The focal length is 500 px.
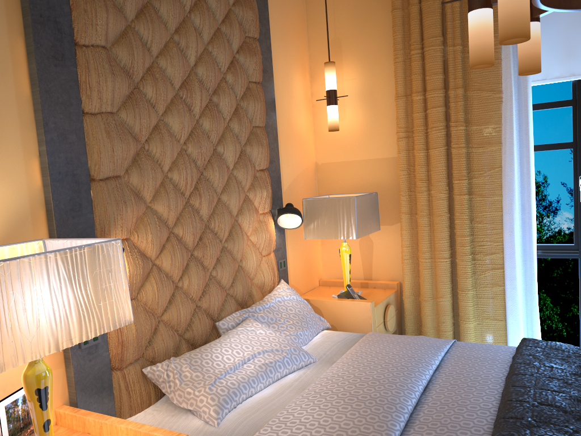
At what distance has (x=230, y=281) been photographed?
3.08 meters

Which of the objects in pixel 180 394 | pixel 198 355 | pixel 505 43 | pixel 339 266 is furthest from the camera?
pixel 339 266

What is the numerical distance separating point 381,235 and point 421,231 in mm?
453

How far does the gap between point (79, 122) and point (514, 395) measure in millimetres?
2196

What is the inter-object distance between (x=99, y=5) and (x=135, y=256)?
1.14 meters

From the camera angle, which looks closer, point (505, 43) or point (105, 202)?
point (505, 43)

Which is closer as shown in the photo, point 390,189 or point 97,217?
point 97,217

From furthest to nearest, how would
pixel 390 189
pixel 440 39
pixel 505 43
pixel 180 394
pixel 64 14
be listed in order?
pixel 390 189, pixel 440 39, pixel 180 394, pixel 64 14, pixel 505 43

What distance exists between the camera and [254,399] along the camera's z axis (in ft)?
8.05

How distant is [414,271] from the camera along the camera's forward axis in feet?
12.7

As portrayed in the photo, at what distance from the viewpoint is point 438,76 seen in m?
3.55

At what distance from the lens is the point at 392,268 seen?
4118mm

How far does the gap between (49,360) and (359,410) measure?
1315mm

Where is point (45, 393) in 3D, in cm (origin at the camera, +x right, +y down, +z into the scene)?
(-79, 53, 163)

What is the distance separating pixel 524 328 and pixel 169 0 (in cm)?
317

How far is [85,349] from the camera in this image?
2195mm

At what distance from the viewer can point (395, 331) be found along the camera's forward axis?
13.2 feet

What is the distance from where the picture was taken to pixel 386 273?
4.15 metres

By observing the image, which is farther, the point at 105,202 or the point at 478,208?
the point at 478,208

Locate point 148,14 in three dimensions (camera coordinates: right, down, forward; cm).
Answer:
(-71, -107, 251)

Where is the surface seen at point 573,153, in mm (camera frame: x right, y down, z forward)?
(2039, -539, 3618)

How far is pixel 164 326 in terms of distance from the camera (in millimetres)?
2586

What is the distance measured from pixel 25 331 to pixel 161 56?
168cm
